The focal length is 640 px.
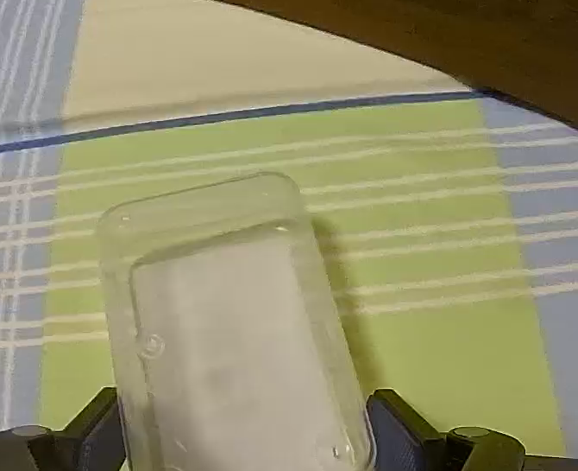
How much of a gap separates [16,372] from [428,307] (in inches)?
4.90

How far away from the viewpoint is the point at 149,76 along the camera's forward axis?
0.225m

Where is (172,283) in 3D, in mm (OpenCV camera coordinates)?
(-28, 11, 152)

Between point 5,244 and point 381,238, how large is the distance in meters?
0.123

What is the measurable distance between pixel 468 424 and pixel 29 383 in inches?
5.02

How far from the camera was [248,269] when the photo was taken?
0.152 m

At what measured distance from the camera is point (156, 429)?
0.134 metres

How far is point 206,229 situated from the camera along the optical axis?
0.524ft

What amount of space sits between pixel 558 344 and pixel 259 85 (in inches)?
5.11

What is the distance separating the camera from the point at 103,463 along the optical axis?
106mm

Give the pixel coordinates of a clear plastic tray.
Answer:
(232,342)

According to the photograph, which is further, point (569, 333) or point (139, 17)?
point (139, 17)

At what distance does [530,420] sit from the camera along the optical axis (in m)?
0.164

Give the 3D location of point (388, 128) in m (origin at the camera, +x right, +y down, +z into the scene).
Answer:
(0.033, -0.035, 0.211)

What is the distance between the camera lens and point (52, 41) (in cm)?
23.6

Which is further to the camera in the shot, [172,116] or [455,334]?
[172,116]

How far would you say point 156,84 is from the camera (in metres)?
0.223
